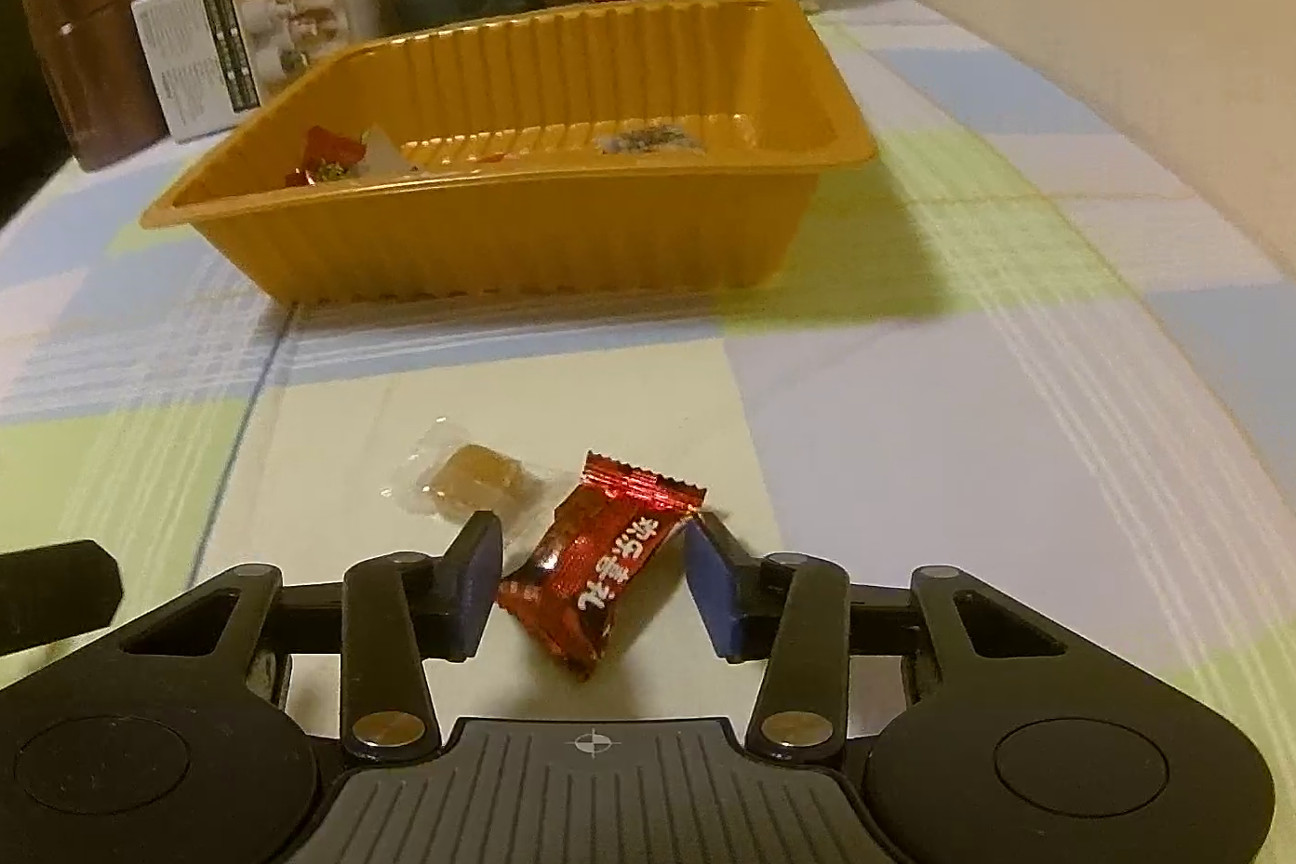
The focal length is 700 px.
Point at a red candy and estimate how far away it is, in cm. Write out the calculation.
Position in the image: (603, 561)
Opposite edges: (536, 642), (650, 471)
Size in the image = sqrt((650 - 536)^2 + (642 - 471)^2) = 206 px
True size: about 4.9 cm
Depth = focal length * true size / size in the image = 700 * 4.9 / 206 = 16.7 cm
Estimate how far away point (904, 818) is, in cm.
4.3
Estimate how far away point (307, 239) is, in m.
0.25
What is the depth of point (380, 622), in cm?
7.7
